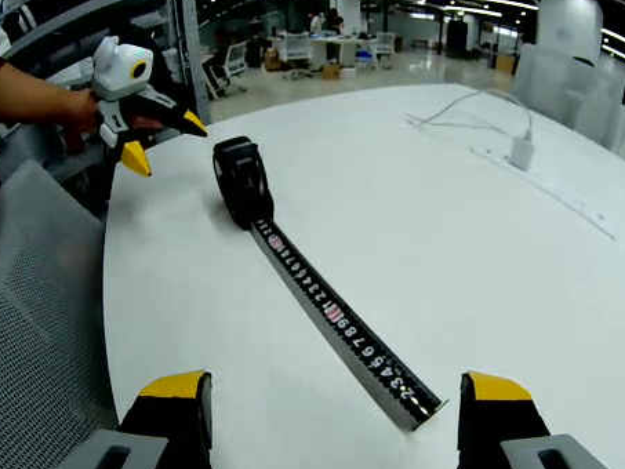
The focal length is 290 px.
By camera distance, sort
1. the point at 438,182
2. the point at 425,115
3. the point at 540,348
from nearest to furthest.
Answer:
the point at 540,348, the point at 438,182, the point at 425,115

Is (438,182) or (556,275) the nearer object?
(556,275)

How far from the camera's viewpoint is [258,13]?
440.4 cm

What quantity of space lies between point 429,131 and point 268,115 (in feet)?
1.124

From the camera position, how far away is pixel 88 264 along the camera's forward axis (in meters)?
0.289

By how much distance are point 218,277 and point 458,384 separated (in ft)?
0.695

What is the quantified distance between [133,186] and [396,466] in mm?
519

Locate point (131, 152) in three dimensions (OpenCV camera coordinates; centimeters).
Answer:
(-20.6, -9.1, 27.6)

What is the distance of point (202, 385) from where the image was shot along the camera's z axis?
0.087 metres

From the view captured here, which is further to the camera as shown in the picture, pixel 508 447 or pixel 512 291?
pixel 512 291

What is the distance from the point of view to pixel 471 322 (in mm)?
195

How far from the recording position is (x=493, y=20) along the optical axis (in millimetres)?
3628

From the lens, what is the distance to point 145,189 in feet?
1.362

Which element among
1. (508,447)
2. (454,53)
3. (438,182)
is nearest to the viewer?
(508,447)

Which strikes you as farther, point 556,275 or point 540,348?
point 556,275

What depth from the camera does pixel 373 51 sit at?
3.668 metres

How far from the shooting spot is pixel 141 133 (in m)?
0.305

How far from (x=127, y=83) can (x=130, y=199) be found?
0.187m

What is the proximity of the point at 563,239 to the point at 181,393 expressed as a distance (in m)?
0.369

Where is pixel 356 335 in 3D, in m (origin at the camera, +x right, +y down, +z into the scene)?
(0.031, 0.072, 0.198)

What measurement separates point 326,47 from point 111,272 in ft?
14.067

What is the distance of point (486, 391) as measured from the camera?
0.076 metres

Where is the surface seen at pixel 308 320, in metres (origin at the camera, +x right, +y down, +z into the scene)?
(-0.004, 0.064, 0.213)
